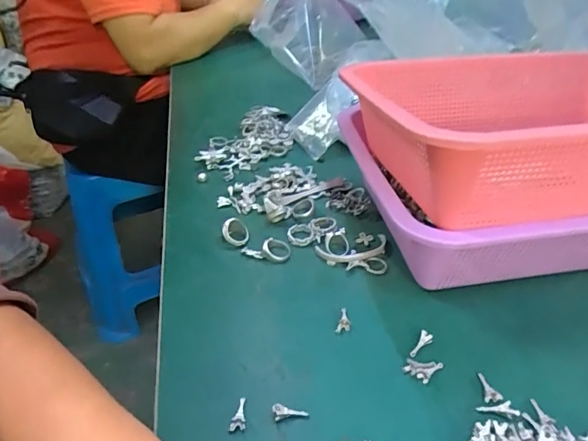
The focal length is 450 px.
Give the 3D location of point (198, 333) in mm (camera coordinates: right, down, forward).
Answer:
(-70, 84, 330)

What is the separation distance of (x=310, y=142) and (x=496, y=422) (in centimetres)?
37.0

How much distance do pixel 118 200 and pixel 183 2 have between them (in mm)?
475

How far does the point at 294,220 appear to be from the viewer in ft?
1.408

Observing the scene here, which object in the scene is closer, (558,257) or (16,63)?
(558,257)

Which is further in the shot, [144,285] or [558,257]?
[144,285]

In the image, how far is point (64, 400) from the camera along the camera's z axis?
21.9 cm

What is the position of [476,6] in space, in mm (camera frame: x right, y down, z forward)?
(309, -362, 756)

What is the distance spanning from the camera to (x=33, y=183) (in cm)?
160.1

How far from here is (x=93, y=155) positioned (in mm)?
897

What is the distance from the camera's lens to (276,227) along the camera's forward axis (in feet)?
1.385

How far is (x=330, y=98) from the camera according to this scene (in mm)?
555

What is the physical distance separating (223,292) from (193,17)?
2.010ft

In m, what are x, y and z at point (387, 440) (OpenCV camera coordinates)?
(0.054, 0.128, 0.261)

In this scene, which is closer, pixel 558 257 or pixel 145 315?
pixel 558 257

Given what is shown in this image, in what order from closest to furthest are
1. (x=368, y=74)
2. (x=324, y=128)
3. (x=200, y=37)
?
1. (x=368, y=74)
2. (x=324, y=128)
3. (x=200, y=37)

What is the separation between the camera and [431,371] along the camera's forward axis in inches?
11.74

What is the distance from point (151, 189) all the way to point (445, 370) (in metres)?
0.840

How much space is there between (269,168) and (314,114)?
103mm

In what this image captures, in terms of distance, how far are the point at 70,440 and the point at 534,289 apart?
1.083ft

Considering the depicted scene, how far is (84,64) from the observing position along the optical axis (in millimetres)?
844

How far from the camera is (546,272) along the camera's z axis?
36.0 centimetres

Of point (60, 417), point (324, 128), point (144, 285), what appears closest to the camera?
point (60, 417)
